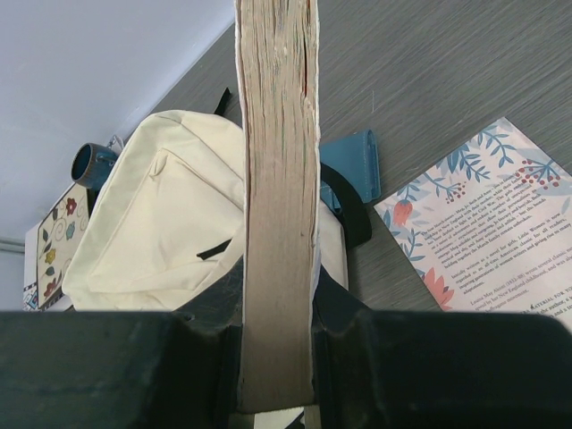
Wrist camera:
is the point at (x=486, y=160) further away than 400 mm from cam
no
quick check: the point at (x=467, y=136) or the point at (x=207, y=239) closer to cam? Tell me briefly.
The closer one is the point at (x=467, y=136).
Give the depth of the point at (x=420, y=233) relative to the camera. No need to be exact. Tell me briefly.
Depth: 290 mm.
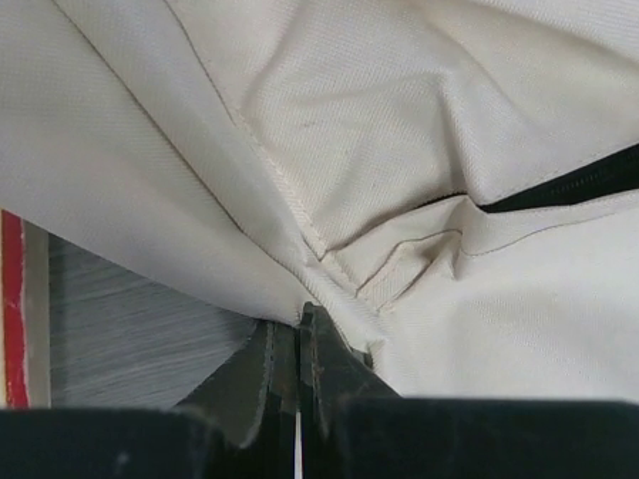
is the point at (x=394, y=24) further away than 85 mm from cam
yes
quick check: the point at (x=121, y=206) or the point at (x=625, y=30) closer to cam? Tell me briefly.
The closer one is the point at (x=121, y=206).
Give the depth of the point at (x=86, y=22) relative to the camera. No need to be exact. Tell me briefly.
Depth: 151 mm.
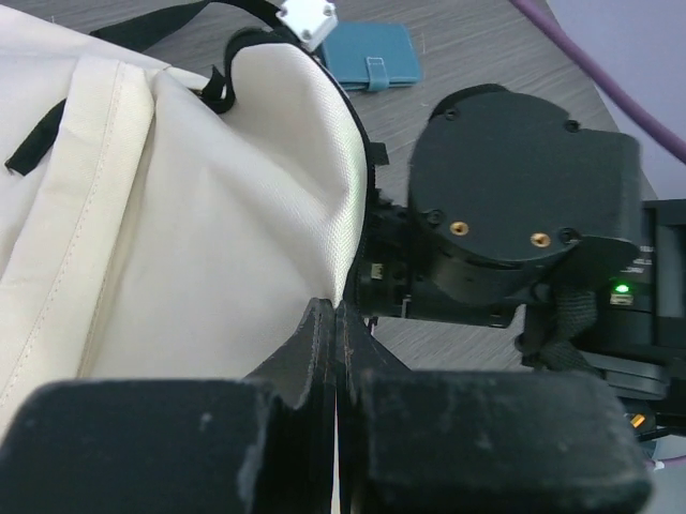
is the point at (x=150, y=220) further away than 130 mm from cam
yes
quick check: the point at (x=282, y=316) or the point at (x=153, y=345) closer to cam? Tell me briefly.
The closer one is the point at (x=282, y=316).
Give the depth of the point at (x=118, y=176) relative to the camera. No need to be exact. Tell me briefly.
Depth: 232 mm.
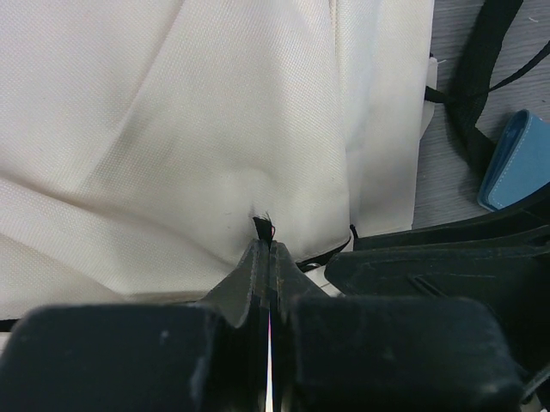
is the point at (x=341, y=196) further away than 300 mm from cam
no
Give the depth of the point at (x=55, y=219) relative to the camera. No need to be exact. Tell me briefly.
Depth: 128 mm.
